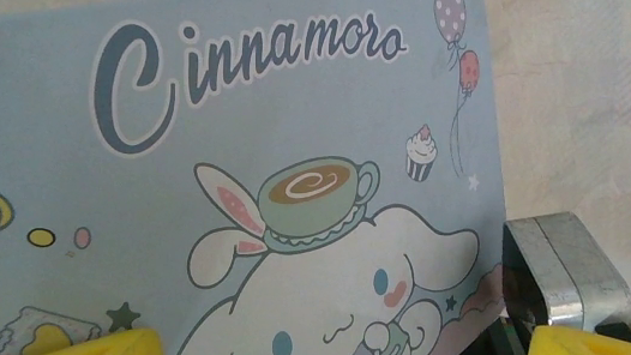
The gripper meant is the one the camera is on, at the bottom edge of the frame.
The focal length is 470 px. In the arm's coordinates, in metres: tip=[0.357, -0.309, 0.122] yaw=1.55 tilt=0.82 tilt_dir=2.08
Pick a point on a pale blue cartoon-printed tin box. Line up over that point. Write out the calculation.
Pale blue cartoon-printed tin box: pixel (250, 173)
Where the gripper would land: (276, 319)
Error right in the picture ~ -0.008 m
Error up in the picture ~ 0.035 m
Picture right, in the arm's axes = (cos(yaw), sin(yaw)) = (cos(1.55), sin(1.55)) = (0.021, 1.000)
Picture up, in the arm's axes = (-sin(yaw), cos(yaw)) = (-1.000, 0.021)
Move = error right * picture right + error up * picture up = -0.008 * (0.021, 1.000) + 0.035 * (-1.000, 0.021) = (-0.035, -0.007) m
Target = tip + move = (0.357, -0.309) + (-0.035, -0.007) = (0.322, -0.316) m
Length of the move = sqrt((-0.035)**2 + (-0.007)**2) = 0.036 m
Lined up to begin with (within 0.02 m)? 0.036 >= 0.02, so no
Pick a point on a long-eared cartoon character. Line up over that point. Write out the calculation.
Long-eared cartoon character: pixel (325, 328)
Where the gripper would land: (276, 319)
Error right in the picture ~ 0.015 m
Error up in the picture ~ -0.007 m
Picture right, in the arm's axes = (cos(yaw), sin(yaw)) = (cos(1.55), sin(1.55)) = (0.021, 1.000)
Picture up, in the arm's axes = (-sin(yaw), cos(yaw)) = (-1.000, 0.021)
Move = error right * picture right + error up * picture up = 0.015 * (0.021, 1.000) + (-0.007) * (-1.000, 0.021) = (0.007, 0.015) m
Target = tip + move = (0.357, -0.309) + (0.007, 0.015) = (0.364, -0.294) m
Length of the move = sqrt(0.007**2 + 0.015**2) = 0.017 m
Lined up to begin with (within 0.02 m)? 0.017 < 0.02, so yes
